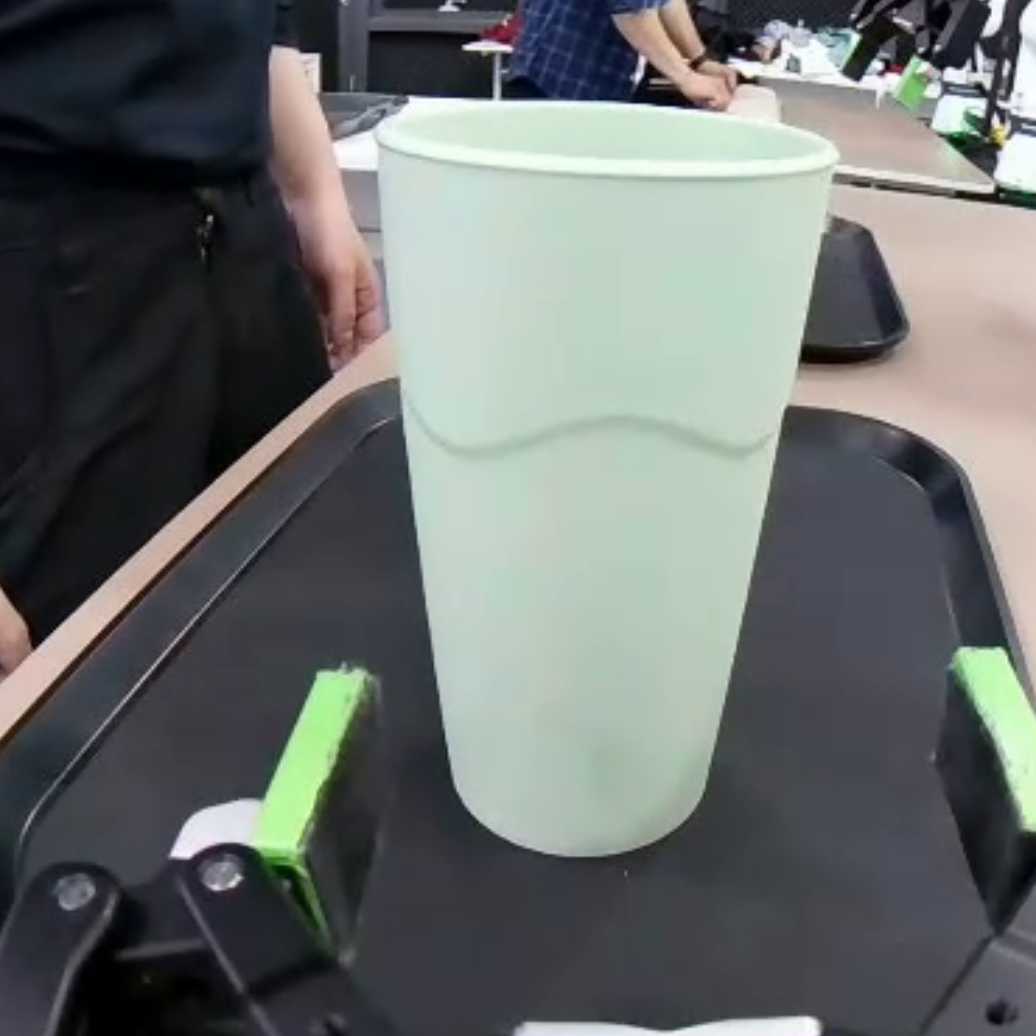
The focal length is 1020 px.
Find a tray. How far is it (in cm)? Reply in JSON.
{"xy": [816, 891], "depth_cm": 21.3}
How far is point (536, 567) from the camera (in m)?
0.182
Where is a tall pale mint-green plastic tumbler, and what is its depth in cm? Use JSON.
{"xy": [597, 261], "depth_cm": 15.5}
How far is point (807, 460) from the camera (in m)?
0.424
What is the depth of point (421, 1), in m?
4.479
